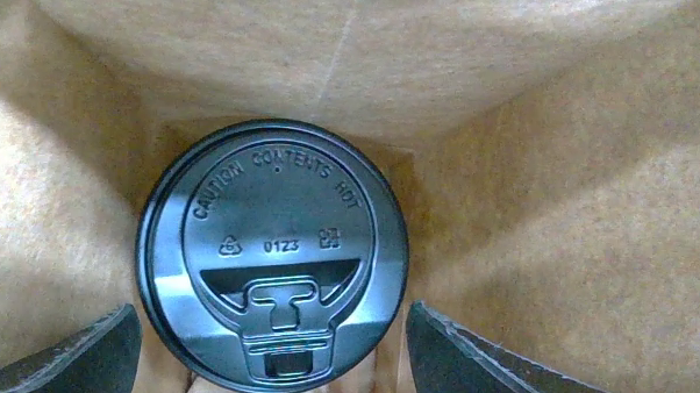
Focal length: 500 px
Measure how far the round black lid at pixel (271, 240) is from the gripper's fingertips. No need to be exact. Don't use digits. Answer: Two centimetres.
